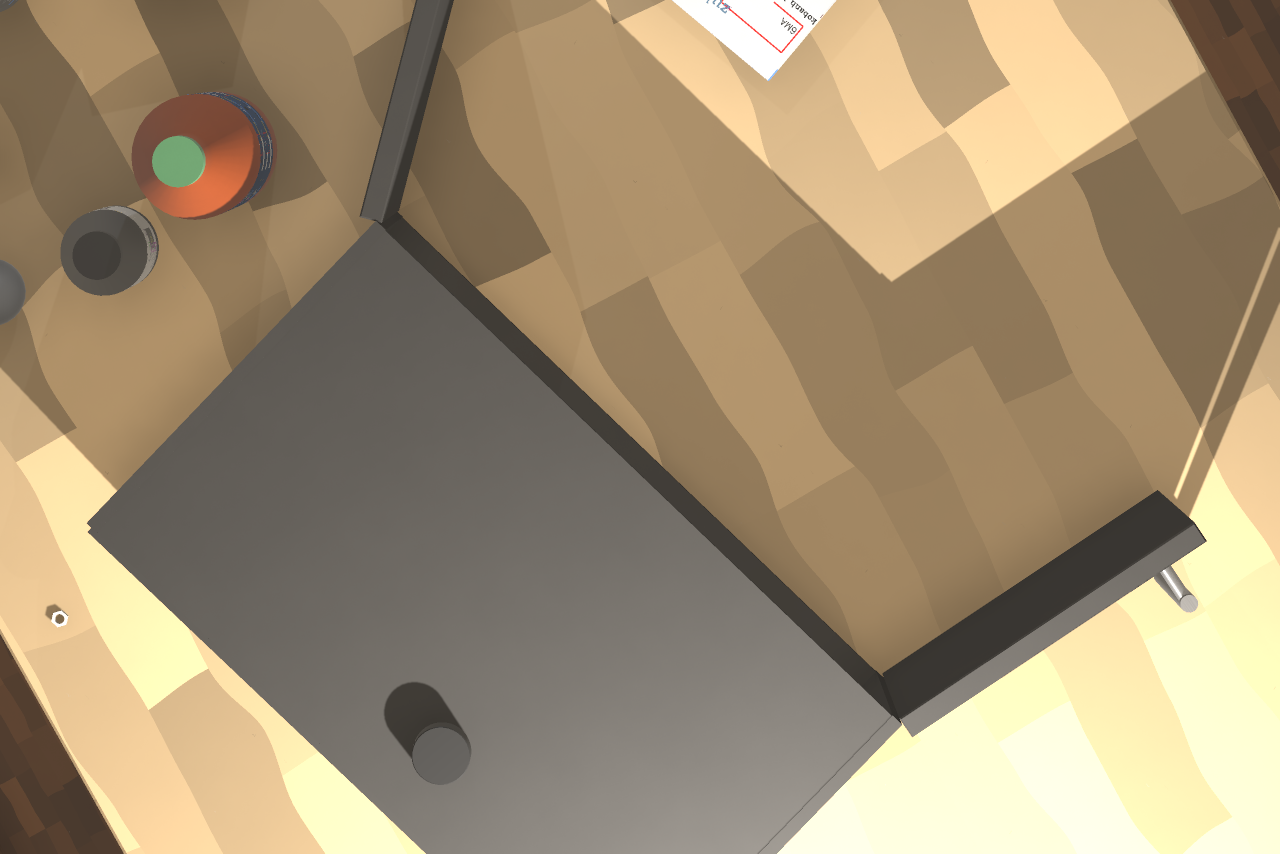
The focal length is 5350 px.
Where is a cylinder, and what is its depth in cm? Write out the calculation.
Pixel: (441, 753)
Endpoints: (441, 722), (441, 784)
Apparent span = 784 − 722 = 62 px
Physical span ≈ 3.7 cm
Distance = focal length × physical span ÷ apparent span = 5350 × 3.7 ÷ 62 = 319.3 cm
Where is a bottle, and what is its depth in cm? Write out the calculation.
Pixel: (203, 154)
Endpoints: (189, 94), (219, 214)
Apparent span = √((219 − 189)² + (214 − 94)²) = 124 px
Physical span ≈ 7.5 cm
Distance = focal length × physical span ÷ apparent span = 5350 × 7.5 ÷ 124 = 323.6 cm
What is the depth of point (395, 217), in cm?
337.2
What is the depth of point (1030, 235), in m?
3.437
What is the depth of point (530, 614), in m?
3.222
